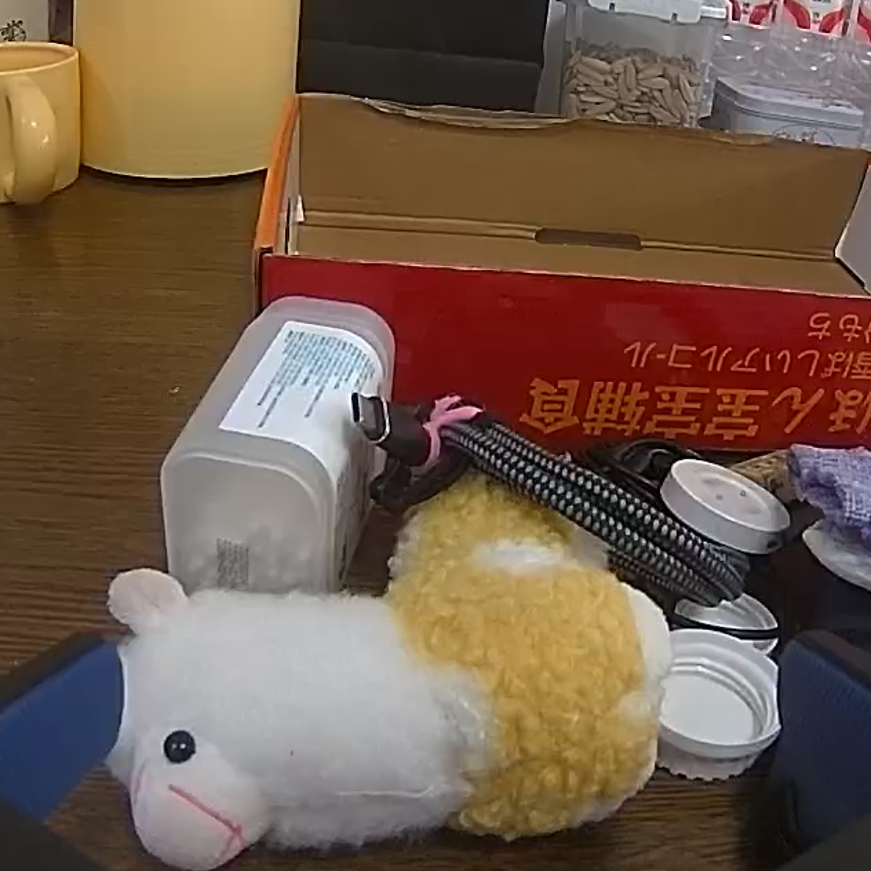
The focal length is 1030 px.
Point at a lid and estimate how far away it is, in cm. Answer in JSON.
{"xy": [692, 484], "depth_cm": 30.0}
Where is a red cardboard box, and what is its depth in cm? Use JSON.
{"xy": [715, 291], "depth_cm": 32.4}
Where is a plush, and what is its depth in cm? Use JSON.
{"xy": [494, 695], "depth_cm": 18.7}
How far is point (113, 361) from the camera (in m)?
0.391
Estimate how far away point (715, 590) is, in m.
0.239
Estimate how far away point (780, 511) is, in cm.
30.1
